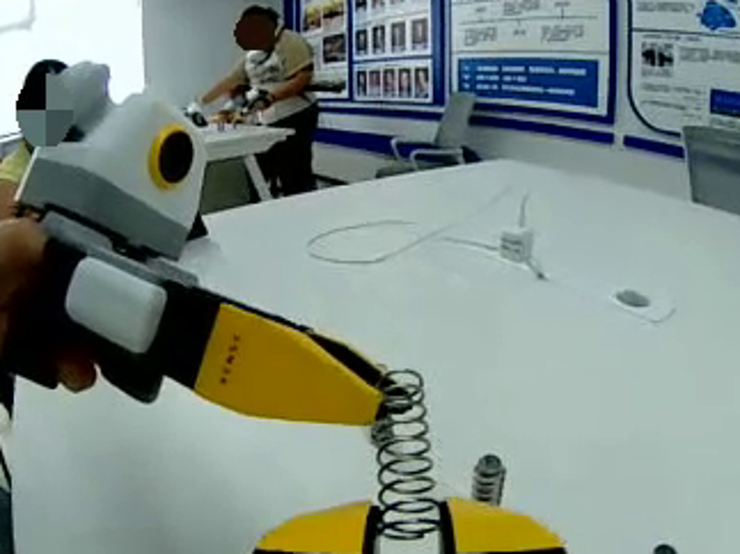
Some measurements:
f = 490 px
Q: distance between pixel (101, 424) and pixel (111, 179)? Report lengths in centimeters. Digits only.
24.8

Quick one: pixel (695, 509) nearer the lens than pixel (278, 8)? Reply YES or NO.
YES

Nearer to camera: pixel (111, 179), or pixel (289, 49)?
pixel (111, 179)

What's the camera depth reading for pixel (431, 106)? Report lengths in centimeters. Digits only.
311.9

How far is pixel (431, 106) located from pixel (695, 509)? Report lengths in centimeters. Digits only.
319.0

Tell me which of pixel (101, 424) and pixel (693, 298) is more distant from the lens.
pixel (693, 298)

